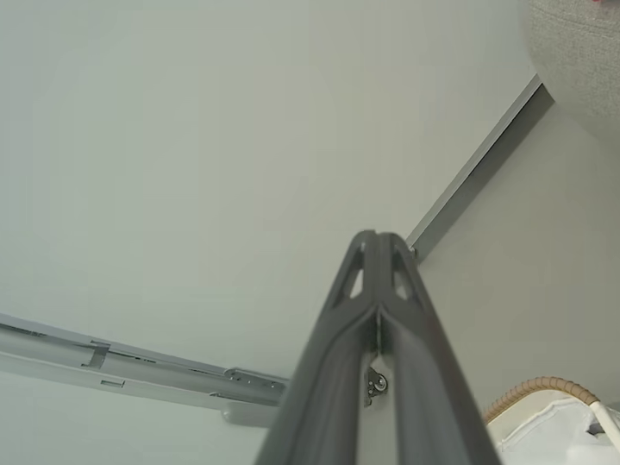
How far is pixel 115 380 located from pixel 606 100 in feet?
2.708

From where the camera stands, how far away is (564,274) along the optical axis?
1.802 feet

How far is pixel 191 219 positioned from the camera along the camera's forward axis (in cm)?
73.5

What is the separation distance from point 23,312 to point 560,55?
0.915 metres

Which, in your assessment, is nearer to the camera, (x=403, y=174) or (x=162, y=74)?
(x=162, y=74)

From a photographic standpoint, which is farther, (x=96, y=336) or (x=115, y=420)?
(x=96, y=336)

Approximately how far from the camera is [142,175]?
68.1 cm

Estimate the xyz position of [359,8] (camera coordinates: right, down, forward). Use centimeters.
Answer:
(6.7, -30.8, 55.7)

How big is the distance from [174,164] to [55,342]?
1.386 ft

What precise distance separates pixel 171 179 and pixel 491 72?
0.530 metres

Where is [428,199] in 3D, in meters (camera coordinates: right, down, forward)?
(0.216, -0.059, 0.747)

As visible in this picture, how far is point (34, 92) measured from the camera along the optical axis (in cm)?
59.2

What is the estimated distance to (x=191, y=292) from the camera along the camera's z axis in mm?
828

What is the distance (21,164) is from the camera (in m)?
0.649

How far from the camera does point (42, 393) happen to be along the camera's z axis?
712mm

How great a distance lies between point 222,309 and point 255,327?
3.23 inches

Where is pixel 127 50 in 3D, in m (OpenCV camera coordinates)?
(-0.241, -0.242, 0.574)

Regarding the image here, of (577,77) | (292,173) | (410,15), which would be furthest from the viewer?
(292,173)

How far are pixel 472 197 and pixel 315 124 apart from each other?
1.142ft

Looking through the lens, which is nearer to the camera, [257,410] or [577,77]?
[577,77]

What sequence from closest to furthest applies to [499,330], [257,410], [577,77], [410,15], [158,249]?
[577,77] < [410,15] < [499,330] < [158,249] < [257,410]

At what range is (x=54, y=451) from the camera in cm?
66.1

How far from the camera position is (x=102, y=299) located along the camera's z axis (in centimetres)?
81.8
